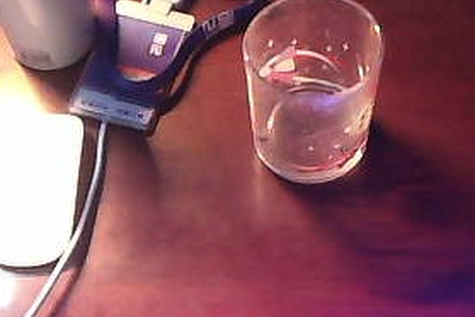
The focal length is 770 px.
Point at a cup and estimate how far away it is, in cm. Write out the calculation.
Position in the image: (312, 48)
Opposite edges: (249, 87), (375, 87)
Span in the image = 375 - 249 = 126 px
Real span ≈ 7.0 cm
Depth = focal length * real span / span in the image = 770 * 7.0 / 126 = 42.8 cm
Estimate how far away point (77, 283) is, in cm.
46.9
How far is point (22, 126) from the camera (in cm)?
52.9
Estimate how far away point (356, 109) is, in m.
0.441
